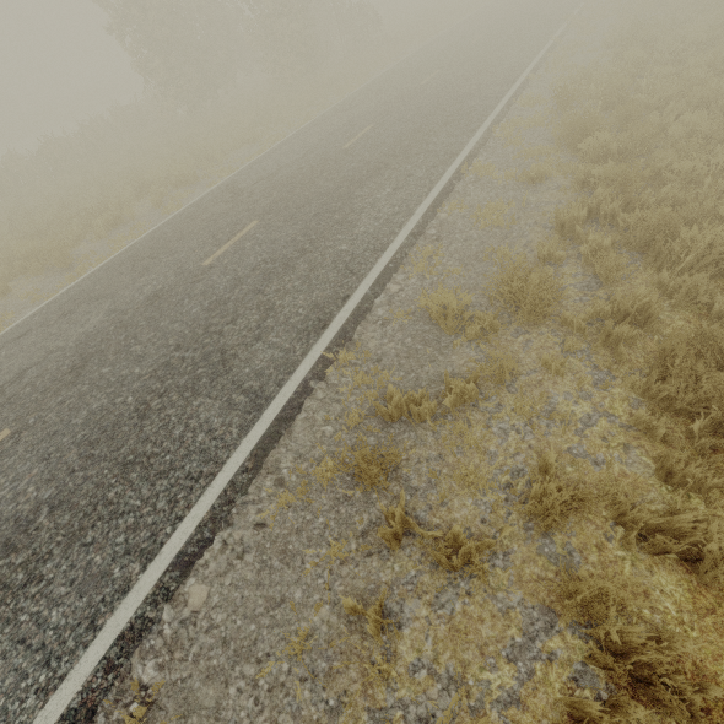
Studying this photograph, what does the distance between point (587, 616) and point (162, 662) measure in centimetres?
336

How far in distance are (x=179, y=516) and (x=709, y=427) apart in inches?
203

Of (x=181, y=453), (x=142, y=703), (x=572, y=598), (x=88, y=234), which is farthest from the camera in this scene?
(x=88, y=234)

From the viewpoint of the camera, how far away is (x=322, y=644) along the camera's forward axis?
3.10 metres

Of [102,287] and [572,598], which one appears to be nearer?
[572,598]

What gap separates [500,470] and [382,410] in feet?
4.38

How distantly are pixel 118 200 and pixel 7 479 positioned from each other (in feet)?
35.0

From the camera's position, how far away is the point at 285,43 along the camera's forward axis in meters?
19.2

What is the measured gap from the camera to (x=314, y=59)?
2134 centimetres

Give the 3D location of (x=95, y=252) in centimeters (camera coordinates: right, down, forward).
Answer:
(-713, -293, 1047)

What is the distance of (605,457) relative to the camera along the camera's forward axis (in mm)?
3644

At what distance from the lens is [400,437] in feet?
14.0

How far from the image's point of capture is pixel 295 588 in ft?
11.3

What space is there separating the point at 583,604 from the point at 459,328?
3.15 meters

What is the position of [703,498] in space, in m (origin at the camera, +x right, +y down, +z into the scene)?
(2.89, 1.16, 3.33)

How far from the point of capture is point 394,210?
7732mm

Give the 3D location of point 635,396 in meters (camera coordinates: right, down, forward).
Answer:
(2.80, 0.36, 4.03)

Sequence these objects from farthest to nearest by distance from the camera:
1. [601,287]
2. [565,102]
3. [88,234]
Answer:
1. [88,234]
2. [565,102]
3. [601,287]

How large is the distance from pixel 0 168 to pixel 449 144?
2187 cm

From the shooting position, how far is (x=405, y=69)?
1709 cm

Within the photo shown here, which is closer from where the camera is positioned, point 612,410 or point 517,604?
point 517,604

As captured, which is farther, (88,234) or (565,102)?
(88,234)

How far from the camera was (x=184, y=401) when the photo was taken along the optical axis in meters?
5.14
